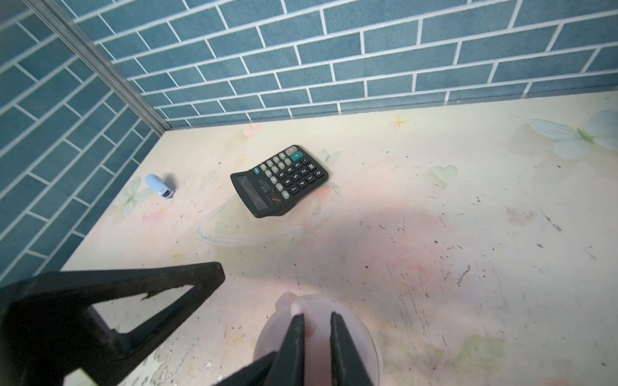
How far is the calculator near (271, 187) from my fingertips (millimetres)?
Approximately 305 millimetres
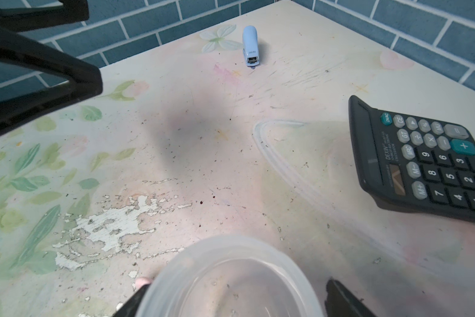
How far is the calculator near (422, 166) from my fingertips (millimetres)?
Approximately 223 millimetres
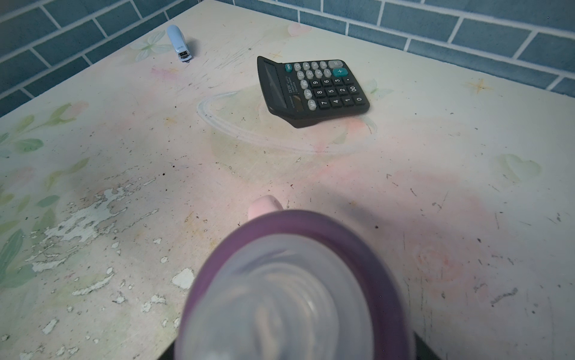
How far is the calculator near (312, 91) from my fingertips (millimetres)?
Approximately 263 millimetres
